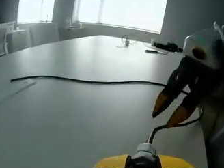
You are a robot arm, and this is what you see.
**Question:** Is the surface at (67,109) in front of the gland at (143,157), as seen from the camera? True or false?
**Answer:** false

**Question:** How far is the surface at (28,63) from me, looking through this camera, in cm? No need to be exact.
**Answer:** roughly 69 cm

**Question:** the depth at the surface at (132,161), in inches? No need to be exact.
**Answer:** roughly 4 in

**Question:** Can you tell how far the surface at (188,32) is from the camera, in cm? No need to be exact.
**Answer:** roughly 190 cm

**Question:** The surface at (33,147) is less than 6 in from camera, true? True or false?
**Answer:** false

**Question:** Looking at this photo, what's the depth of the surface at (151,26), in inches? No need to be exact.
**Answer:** roughly 87 in

